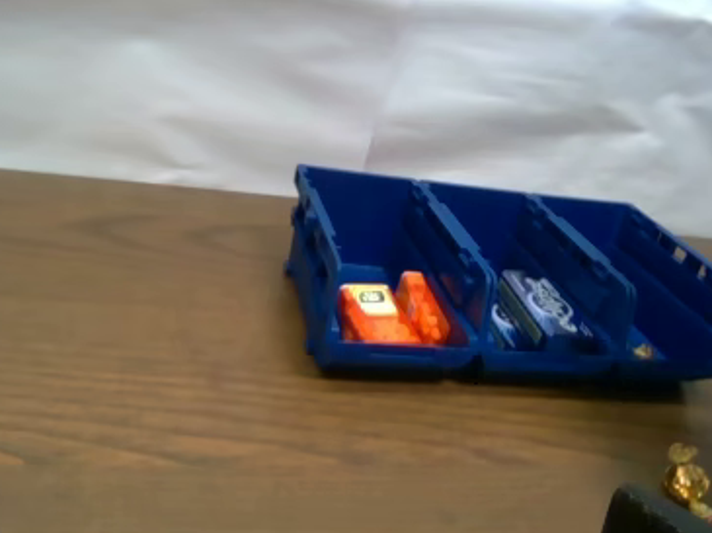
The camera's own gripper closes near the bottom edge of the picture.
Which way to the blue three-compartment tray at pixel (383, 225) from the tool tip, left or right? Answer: right
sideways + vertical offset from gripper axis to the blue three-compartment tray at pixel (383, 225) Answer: right 5.2 cm and down 11.2 cm
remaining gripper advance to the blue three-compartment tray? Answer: ~41.5 cm
